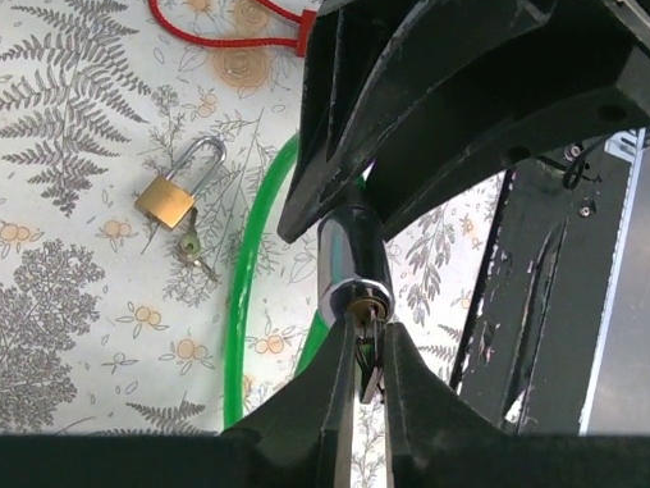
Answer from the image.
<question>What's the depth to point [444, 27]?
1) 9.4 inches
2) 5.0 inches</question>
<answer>2) 5.0 inches</answer>
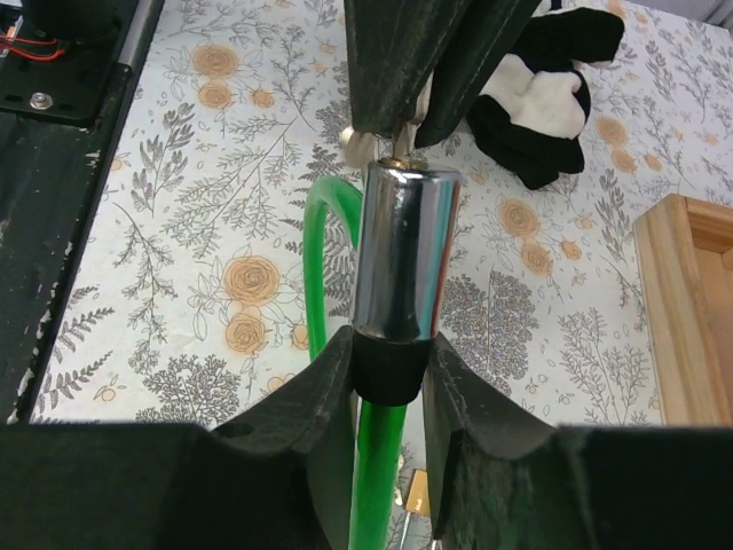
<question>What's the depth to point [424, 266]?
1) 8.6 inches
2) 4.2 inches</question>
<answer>2) 4.2 inches</answer>
